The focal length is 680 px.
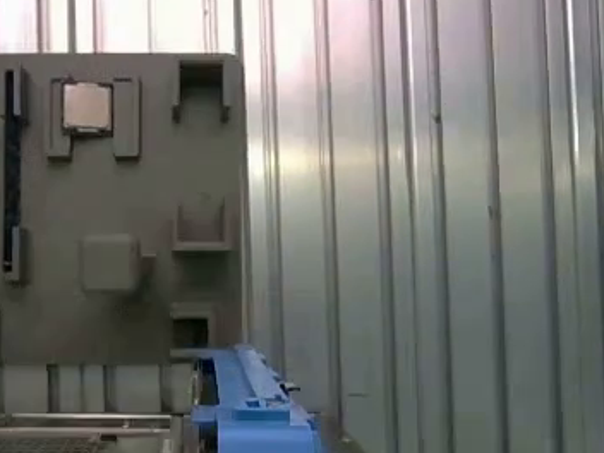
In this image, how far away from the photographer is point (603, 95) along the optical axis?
1.749ft

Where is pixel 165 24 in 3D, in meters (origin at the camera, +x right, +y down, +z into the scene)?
(-0.098, -0.146, 0.488)

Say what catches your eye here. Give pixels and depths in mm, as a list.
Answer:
- blue bracket (254,436): 121 mm
- plate (93,203): 462 mm

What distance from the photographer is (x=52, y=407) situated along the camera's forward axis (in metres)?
0.457

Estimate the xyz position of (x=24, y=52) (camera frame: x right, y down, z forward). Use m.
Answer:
(-0.198, -0.126, 0.471)

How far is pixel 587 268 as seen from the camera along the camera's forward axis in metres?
0.523

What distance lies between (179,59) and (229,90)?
0.134ft

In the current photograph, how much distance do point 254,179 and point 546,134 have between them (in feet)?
0.706

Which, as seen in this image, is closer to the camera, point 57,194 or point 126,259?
point 126,259

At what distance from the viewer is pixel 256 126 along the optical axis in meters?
0.492

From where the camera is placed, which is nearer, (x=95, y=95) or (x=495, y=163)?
(x=95, y=95)

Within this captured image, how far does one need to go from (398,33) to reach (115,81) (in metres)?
0.208

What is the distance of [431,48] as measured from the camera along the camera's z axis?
20.49 inches

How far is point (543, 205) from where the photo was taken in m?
0.521

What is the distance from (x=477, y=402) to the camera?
1.658 feet

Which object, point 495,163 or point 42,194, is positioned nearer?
point 42,194

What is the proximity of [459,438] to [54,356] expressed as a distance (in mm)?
294

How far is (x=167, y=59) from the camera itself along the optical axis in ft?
1.566
